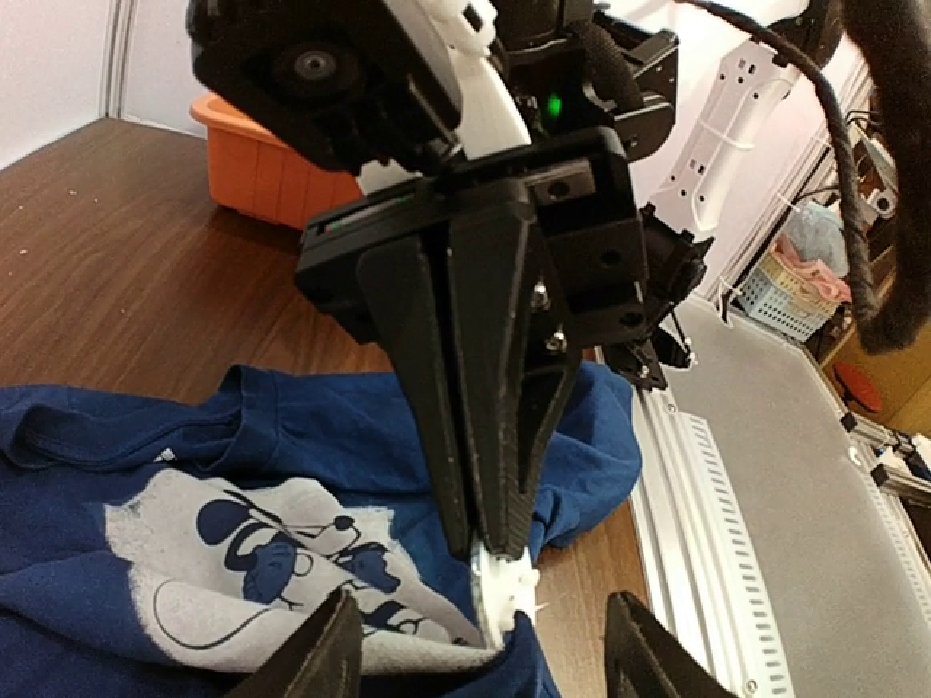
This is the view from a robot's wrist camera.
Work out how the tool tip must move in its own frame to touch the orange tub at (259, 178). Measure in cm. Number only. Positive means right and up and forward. (-20.2, 7.8, 36.1)
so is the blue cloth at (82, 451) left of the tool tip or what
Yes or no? yes
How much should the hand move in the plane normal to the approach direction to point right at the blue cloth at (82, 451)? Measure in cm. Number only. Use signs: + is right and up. (-20.4, -3.3)
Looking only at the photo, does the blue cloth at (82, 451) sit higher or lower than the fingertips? higher
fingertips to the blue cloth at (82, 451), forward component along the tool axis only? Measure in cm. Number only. 9.1
